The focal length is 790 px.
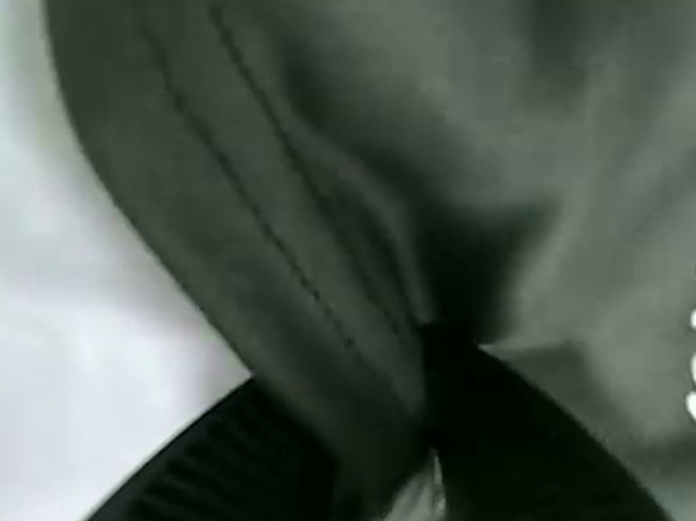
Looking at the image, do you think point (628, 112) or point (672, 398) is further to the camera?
point (672, 398)

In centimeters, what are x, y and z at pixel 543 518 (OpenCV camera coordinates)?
(2.1, 2.8, 8.6)

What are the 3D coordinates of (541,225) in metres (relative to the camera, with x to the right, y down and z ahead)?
(0.028, -0.005, 0.112)

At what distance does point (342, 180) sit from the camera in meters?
0.11

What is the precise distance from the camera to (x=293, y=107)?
4.14 inches

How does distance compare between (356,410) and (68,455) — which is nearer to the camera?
(356,410)

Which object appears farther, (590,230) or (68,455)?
(68,455)

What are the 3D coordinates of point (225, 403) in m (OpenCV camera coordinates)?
(-0.016, 0.019, 0.109)

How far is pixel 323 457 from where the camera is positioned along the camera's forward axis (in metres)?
0.11

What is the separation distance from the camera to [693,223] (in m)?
0.11

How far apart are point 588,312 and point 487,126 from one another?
37 millimetres

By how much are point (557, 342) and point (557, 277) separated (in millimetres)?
13

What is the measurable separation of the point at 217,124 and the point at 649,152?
59 mm

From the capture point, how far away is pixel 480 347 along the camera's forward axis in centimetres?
12.8

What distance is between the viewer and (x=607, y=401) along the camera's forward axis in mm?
129

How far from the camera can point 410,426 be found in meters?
0.12

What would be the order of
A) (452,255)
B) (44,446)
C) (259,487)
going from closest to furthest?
1. (259,487)
2. (452,255)
3. (44,446)

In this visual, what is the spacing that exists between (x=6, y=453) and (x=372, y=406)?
2.69 inches

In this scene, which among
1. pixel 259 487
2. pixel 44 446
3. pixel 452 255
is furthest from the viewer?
pixel 44 446

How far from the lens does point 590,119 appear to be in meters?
0.10

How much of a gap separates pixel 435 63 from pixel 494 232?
0.03 m

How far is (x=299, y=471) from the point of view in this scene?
98 mm
